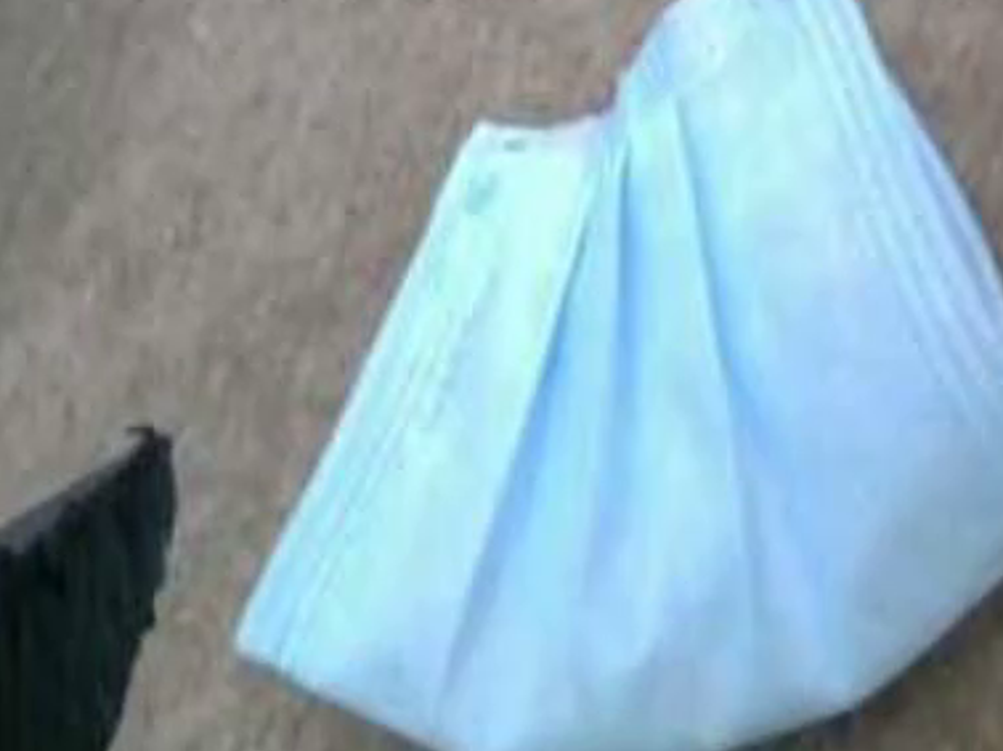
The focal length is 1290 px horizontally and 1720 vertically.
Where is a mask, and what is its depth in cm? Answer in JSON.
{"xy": [680, 468], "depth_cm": 17.8}
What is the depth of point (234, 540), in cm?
23.9
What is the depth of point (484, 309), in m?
0.207
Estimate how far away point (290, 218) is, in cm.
26.2
